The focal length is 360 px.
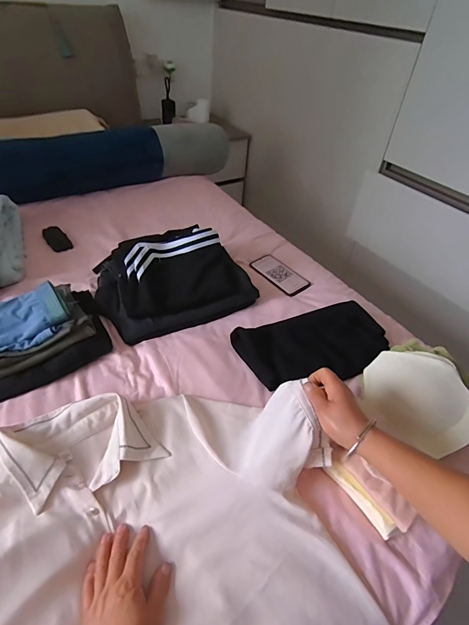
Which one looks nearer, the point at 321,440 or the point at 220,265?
the point at 321,440

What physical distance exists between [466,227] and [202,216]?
2.617 ft

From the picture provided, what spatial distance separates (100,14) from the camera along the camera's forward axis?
1.44 m

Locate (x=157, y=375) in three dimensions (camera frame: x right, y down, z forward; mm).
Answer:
(-146, 120, 691)

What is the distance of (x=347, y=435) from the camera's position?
459 millimetres

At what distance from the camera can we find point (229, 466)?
564mm

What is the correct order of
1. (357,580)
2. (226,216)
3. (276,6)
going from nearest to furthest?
(357,580), (226,216), (276,6)

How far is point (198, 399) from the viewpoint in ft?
2.11

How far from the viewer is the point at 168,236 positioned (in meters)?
0.84

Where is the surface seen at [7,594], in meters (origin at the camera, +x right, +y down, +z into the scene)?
(-0.268, 0.332, 0.429)

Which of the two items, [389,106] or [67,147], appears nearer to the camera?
[67,147]

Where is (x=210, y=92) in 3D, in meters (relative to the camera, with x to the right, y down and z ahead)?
(-0.132, -1.205, 1.992)

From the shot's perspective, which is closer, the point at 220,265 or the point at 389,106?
the point at 220,265

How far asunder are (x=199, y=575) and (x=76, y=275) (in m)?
0.70

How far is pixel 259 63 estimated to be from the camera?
1752mm

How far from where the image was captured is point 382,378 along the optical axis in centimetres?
62.3

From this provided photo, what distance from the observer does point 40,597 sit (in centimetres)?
43.8

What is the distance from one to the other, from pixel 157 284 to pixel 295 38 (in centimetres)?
145.2

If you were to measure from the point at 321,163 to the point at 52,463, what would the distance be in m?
1.76

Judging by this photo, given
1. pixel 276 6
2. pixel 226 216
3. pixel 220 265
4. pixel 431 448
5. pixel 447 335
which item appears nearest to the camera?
pixel 431 448

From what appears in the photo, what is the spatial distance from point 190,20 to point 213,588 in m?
2.27

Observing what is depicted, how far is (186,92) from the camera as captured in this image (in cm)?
198.1

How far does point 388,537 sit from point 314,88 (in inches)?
69.07
